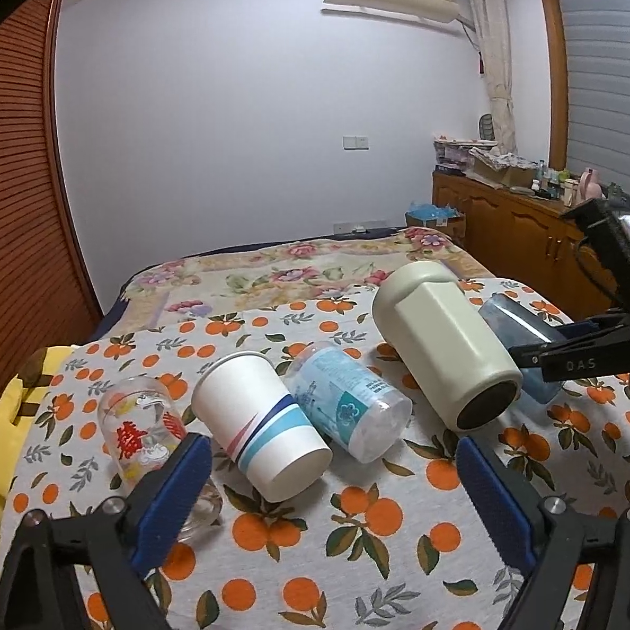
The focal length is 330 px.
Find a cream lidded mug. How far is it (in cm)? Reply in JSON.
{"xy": [439, 350], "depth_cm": 22.5}
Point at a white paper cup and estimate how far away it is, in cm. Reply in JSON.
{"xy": [259, 424], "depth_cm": 18.1}
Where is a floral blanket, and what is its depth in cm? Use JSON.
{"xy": [285, 271], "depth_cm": 114.4}
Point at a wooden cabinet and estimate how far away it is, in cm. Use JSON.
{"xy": [513, 218], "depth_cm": 144.1}
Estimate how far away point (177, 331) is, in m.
0.36
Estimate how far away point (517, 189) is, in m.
1.42
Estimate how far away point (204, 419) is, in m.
0.20
